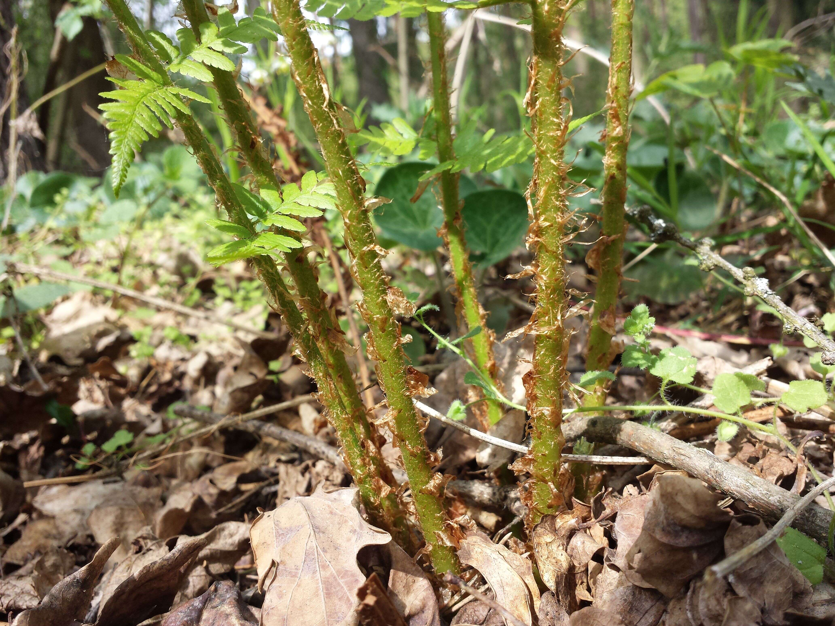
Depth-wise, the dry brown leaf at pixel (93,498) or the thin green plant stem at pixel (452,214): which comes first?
the thin green plant stem

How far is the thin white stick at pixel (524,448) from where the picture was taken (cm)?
18.2 centimetres

